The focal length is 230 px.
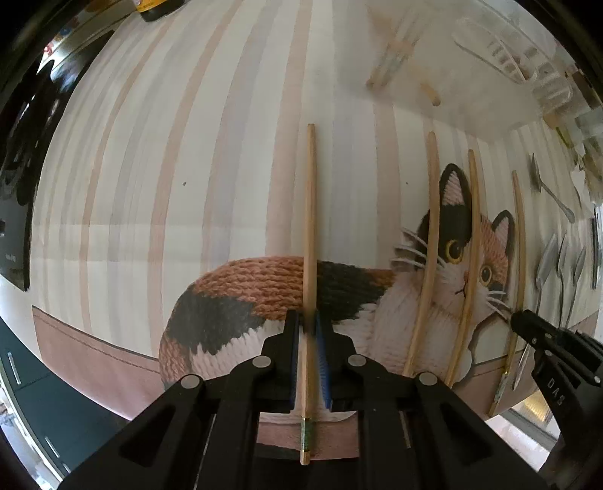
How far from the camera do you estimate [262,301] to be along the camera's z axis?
0.407 ft

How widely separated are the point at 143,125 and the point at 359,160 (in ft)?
0.53

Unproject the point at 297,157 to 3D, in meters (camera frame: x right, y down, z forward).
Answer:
(-0.004, -0.059, 0.127)

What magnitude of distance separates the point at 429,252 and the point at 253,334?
0.379 feet

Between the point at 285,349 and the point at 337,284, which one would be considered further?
the point at 337,284

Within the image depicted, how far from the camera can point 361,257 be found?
0.416ft

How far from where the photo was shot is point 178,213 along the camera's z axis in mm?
124

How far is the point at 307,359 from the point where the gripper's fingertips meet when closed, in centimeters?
2.5

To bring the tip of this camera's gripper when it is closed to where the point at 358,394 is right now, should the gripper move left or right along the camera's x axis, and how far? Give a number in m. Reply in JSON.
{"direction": "right", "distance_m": 0.018}

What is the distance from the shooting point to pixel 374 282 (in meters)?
0.12

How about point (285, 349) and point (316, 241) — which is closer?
point (285, 349)

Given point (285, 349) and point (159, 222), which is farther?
point (159, 222)

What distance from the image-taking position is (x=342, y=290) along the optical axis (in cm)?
12.3

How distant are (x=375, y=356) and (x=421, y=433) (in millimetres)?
77

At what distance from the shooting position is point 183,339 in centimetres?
12.2

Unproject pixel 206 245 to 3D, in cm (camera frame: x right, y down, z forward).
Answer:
(-5.6, -0.6, 12.4)

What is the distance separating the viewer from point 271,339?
9.5 cm

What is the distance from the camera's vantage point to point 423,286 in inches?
4.86

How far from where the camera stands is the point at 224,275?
0.406 feet

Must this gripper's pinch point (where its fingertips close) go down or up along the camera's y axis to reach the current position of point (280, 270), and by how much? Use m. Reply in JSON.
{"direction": "up", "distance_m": 0.027}

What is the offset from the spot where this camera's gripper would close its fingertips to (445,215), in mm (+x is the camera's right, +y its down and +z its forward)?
(93, -62, 0)

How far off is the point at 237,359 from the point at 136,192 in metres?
0.13

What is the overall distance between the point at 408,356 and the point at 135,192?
0.680 feet

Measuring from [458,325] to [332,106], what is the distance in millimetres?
169

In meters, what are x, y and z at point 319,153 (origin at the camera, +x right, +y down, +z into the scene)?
(0.009, -0.061, 0.128)
